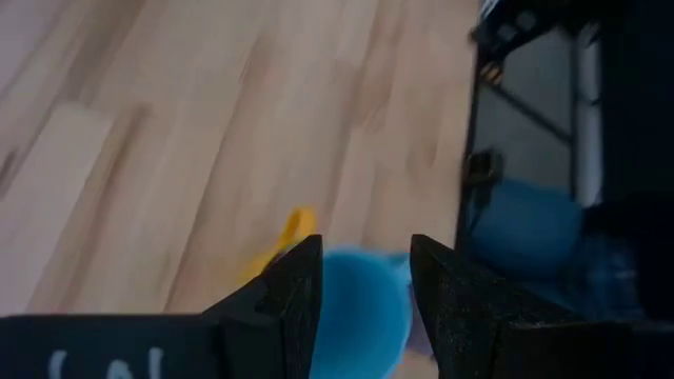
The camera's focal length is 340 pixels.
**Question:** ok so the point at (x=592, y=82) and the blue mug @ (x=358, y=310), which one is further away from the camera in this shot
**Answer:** The point at (x=592, y=82)

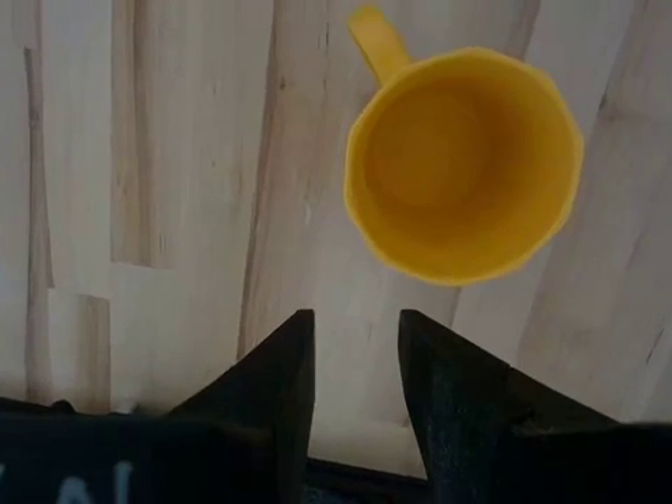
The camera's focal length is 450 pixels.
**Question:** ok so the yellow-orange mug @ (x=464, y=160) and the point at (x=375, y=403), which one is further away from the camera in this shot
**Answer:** The point at (x=375, y=403)

